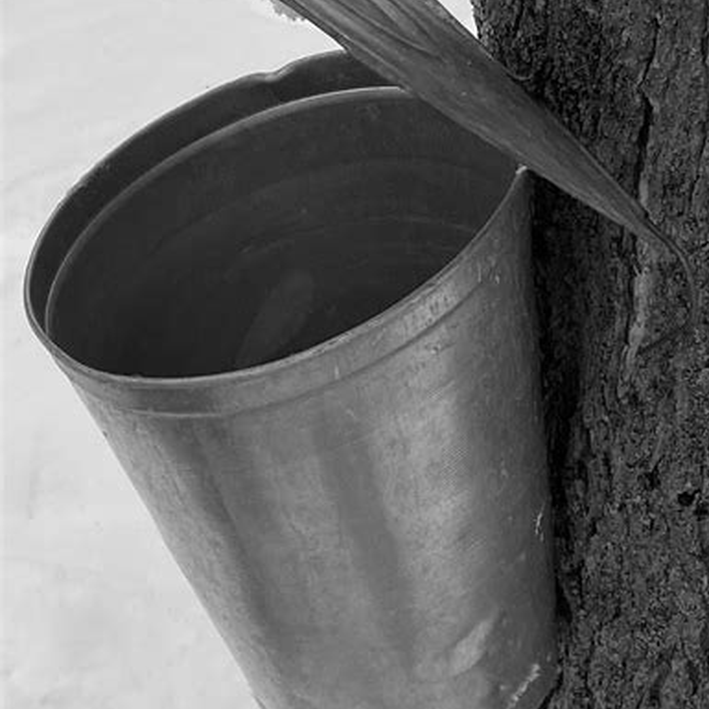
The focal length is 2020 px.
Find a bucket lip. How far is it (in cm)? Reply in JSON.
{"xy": [286, 361], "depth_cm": 94.0}
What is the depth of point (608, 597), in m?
1.188
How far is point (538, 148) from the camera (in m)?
0.934
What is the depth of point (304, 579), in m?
1.046
